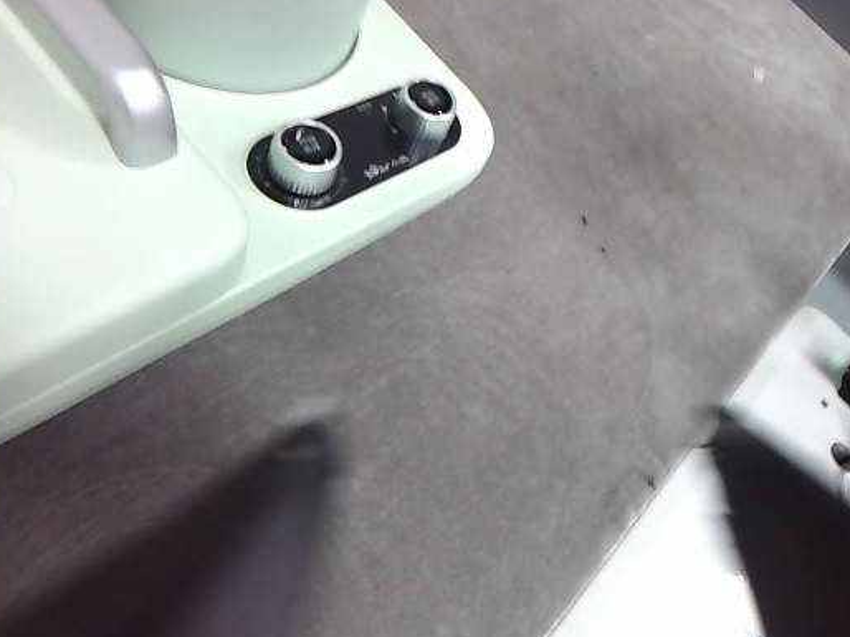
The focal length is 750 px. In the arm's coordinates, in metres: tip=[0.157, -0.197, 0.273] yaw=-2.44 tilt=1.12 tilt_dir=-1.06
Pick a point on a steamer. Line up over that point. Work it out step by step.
Steamer: pixel (229, 10)
Going straight down, the gripper lands: below the image
Offset right in the image ~ -0.099 m
Offset up in the image ~ 0.252 m
Image right, in the arm's axes = (cos(yaw), sin(yaw)) = (cos(-2.44), sin(-2.44)) = (-0.764, -0.645)
Image up, in the arm's axes = (-sin(yaw), cos(yaw)) = (0.645, -0.764)
Move = offset right * image right + offset up * image up = -0.099 * (-0.764, -0.645) + 0.252 * (0.645, -0.764) = (0.238, -0.129) m
Target = tip + move = (0.157, -0.197) + (0.238, -0.129) = (0.395, -0.326) m
Distance to move = sqrt(0.238**2 + (-0.129)**2) = 0.271 m
Lined up to begin with (within 0.02 m)? 0.271 >= 0.02, so no
